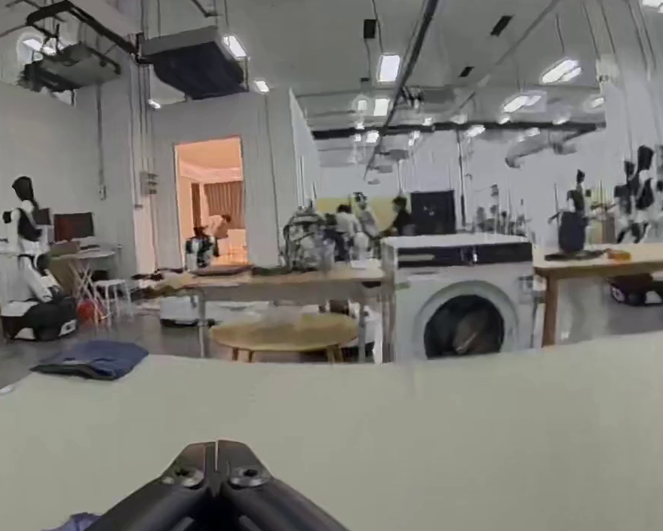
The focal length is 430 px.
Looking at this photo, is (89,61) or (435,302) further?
(89,61)

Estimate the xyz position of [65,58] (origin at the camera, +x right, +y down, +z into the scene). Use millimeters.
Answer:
(-3410, -2858, 4548)

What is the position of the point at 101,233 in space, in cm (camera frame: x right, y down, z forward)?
(-346.8, -49.9, 586.0)

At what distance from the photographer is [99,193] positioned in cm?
584.6

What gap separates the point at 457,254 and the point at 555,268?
0.459m

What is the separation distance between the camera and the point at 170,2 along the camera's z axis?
644.5cm

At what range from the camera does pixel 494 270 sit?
168.5cm

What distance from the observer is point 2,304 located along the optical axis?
391.0 cm

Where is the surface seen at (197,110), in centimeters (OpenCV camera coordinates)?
(-210.1, -255.4, 647.9)

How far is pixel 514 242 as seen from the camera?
169.2 cm

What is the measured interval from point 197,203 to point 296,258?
541.1 cm

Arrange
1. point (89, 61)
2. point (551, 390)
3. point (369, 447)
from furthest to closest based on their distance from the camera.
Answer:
point (89, 61) → point (551, 390) → point (369, 447)

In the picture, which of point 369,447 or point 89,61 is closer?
point 369,447

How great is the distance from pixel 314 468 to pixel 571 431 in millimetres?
493

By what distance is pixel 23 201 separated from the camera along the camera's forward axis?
316.2cm

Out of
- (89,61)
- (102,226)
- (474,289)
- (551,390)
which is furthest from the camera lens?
(102,226)

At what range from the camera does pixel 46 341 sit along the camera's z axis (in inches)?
126.65

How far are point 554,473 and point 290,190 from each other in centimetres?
627.0

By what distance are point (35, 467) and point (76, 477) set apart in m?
0.084

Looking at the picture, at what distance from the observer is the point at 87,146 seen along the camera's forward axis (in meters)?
5.771

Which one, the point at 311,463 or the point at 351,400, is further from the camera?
the point at 351,400

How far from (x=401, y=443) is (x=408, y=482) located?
4.81 inches

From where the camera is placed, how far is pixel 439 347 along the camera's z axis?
5.816ft
